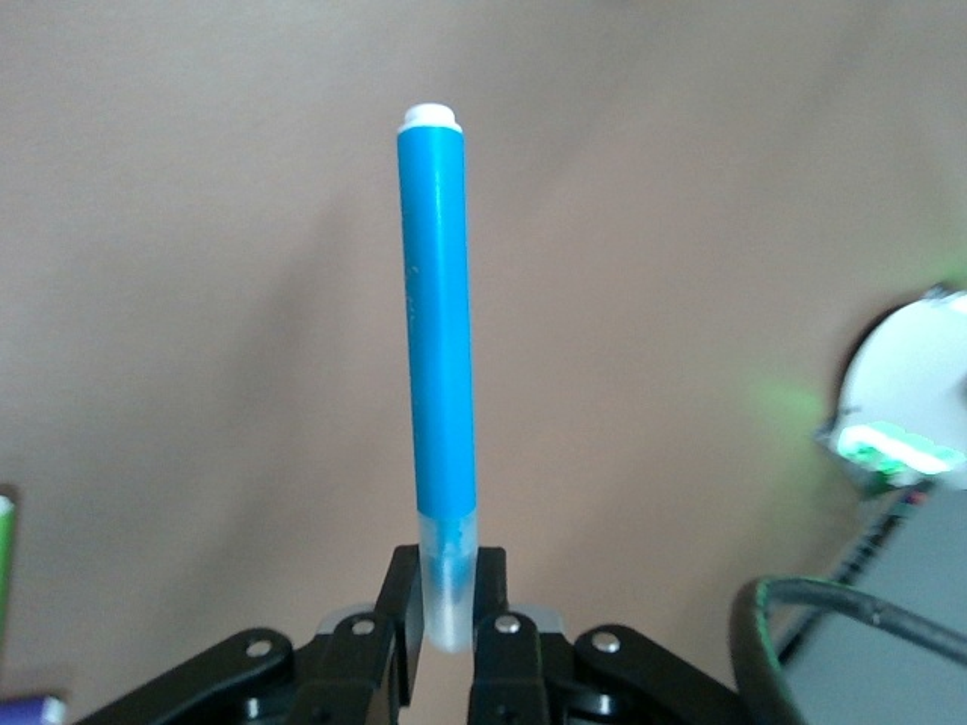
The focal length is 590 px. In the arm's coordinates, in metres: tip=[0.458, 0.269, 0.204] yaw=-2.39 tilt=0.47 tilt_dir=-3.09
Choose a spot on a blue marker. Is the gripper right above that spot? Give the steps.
Blue marker: pixel (438, 348)
Where the gripper would land: (336, 339)
Gap right in the picture ~ -0.001 m
Gap up in the picture ~ 0.071 m
Picture right, in the arm's axes = (cos(yaw), sin(yaw)) = (cos(-2.39), sin(-2.39)) = (-0.731, -0.683)
Picture up, in the arm's axes = (-sin(yaw), cos(yaw)) = (0.683, -0.731)
Move = gap right * picture right + gap up * picture up = -0.001 * (-0.731, -0.683) + 0.071 * (0.683, -0.731) = (0.049, -0.051) m
Goal = tip + move = (0.458, 0.269) + (0.049, -0.051) = (0.507, 0.218) m
Distance to move = sqrt(0.049**2 + (-0.051)**2) = 0.071 m
Lined up (within 0.02 m)? 0.071 >= 0.02, so no
